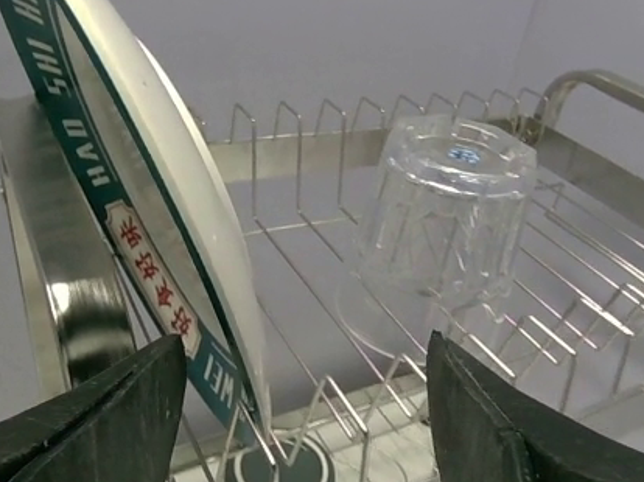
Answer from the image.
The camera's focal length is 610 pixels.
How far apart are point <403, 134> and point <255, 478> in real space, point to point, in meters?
approx. 0.292 meters
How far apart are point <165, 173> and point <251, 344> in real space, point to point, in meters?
approx. 0.048 meters
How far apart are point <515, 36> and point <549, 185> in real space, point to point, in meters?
approx. 0.170 meters
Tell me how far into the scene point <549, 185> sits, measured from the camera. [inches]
approx. 19.1 inches
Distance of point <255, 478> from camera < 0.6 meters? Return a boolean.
true
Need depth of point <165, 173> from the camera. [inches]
approx. 4.9 inches
